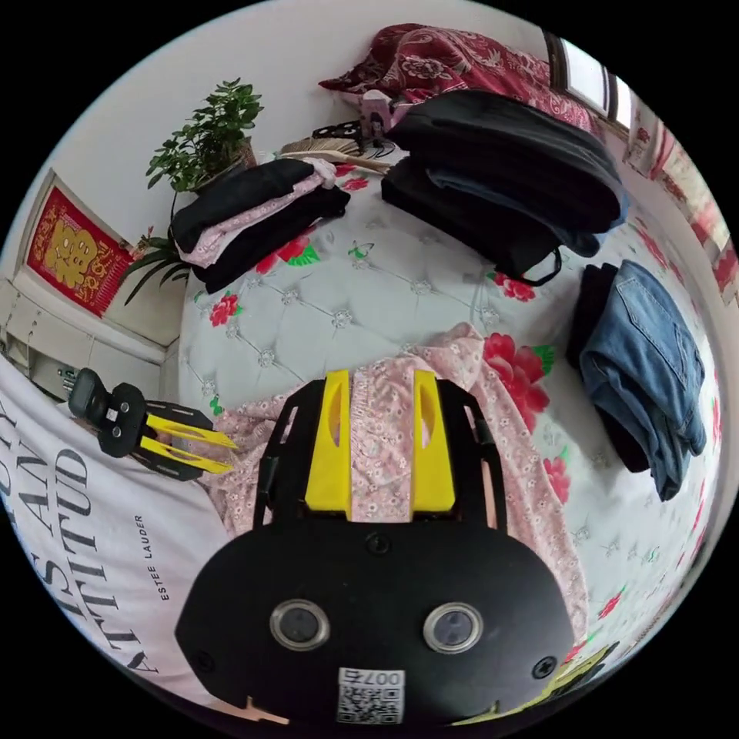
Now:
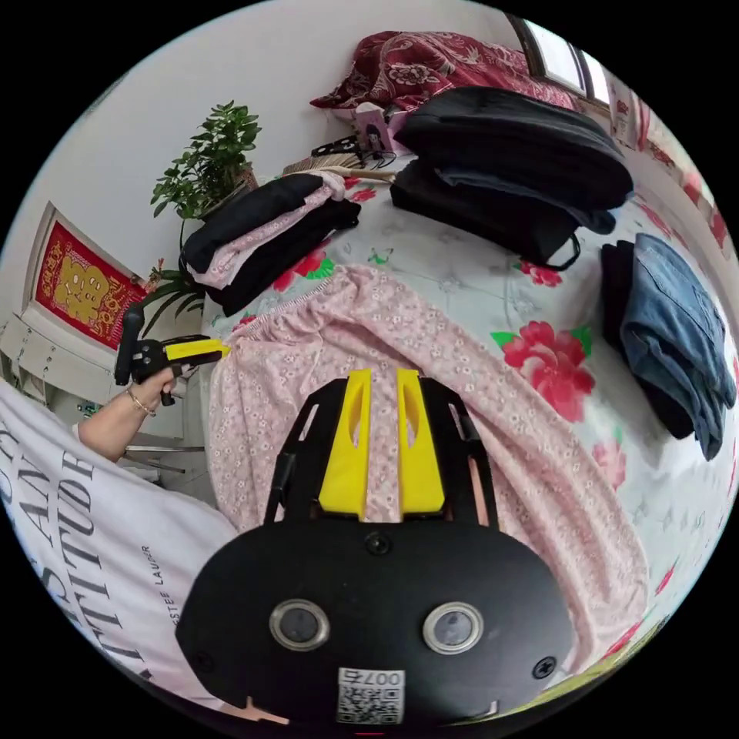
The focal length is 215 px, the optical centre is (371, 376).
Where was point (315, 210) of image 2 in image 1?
[304, 197]
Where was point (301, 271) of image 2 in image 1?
[284, 256]
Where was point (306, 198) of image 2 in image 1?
[295, 186]
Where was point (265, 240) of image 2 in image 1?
[251, 223]
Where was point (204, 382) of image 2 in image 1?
[183, 357]
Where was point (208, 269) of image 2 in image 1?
[194, 249]
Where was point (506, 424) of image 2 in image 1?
hidden
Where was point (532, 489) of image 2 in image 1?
hidden
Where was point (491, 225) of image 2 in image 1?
[473, 233]
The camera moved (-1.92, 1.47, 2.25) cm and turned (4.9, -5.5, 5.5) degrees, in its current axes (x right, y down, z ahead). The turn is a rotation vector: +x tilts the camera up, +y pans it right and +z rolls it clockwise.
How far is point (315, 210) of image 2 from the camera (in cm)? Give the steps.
In image 1: (304, 197)
Lens distortion: too large to triangulate
Estimated depth ≈ 31.1 cm
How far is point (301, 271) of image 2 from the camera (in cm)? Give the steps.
In image 1: (284, 256)
Lens distortion: too large to triangulate
Estimated depth ≈ 35.1 cm
